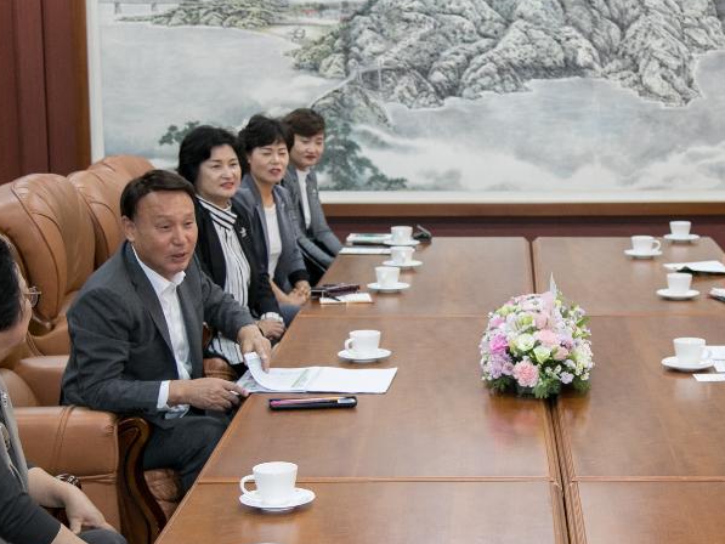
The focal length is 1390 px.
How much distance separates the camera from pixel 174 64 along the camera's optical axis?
7321 millimetres

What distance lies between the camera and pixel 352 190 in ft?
24.1

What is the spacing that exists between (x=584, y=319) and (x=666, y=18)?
4.00 m

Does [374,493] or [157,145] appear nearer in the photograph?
[374,493]

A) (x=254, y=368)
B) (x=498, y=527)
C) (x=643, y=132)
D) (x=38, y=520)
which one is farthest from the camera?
(x=643, y=132)

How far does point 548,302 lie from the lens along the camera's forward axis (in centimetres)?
323

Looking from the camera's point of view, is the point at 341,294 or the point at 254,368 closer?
the point at 254,368

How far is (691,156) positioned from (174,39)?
2.73 meters

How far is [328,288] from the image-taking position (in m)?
4.81

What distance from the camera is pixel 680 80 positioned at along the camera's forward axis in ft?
23.2

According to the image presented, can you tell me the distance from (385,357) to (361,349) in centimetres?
7

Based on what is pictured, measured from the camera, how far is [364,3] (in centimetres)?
720

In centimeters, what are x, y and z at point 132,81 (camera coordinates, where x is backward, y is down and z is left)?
(-733, -97, 117)

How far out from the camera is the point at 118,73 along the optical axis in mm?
7335

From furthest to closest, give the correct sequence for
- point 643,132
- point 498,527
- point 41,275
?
point 643,132, point 41,275, point 498,527

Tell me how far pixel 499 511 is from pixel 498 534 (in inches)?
4.8

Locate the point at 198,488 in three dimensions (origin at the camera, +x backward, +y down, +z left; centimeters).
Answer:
(-260, 40, 30)

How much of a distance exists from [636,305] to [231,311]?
129cm

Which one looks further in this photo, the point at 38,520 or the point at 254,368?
the point at 254,368

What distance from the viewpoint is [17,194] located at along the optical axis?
4458mm

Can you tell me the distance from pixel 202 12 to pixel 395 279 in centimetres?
297

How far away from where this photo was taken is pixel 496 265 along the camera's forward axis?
5.36 m

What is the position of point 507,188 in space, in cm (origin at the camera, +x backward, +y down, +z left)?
(-727, -44, -76)
